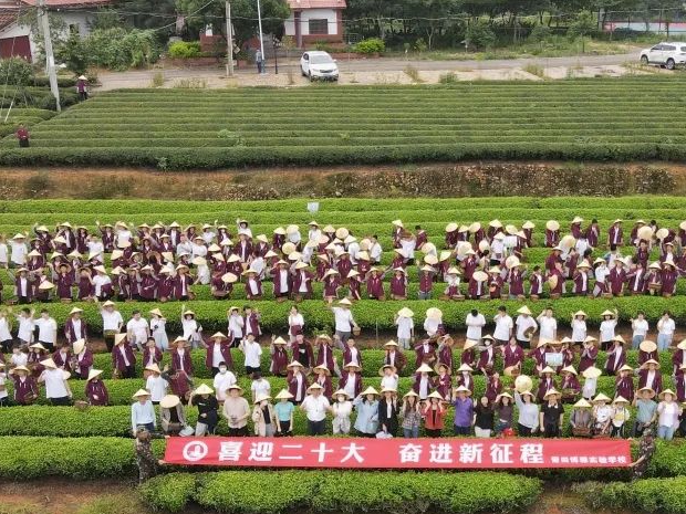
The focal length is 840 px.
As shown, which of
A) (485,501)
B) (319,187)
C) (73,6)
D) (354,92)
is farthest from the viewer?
(73,6)

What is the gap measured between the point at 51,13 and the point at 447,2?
23.9m

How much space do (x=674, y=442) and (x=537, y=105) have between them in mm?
24692

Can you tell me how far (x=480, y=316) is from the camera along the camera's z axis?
15.4 metres

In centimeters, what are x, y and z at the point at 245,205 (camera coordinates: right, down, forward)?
(-283, -151, 2525)

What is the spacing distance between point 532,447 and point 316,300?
23.6ft

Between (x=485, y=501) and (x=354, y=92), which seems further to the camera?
(x=354, y=92)

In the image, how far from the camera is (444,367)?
14.1 metres

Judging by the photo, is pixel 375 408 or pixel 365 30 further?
pixel 365 30

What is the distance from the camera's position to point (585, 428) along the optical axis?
1267 cm

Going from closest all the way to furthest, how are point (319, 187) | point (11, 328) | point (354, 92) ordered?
point (11, 328)
point (319, 187)
point (354, 92)

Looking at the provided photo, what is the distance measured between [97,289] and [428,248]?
278 inches

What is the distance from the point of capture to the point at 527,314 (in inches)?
587

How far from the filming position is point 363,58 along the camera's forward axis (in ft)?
178

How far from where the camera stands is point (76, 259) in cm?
1893

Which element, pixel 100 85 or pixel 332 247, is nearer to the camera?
pixel 332 247

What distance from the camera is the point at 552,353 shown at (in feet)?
46.0

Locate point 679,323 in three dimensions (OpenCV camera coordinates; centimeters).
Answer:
(706, 139, 1701)

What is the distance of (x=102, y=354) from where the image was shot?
54.8ft

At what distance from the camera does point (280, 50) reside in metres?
56.1

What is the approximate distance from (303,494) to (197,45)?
43.4 meters

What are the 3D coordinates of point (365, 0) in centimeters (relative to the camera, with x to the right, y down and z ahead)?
(155, -1665, 5562)

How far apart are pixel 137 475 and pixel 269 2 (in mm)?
39698
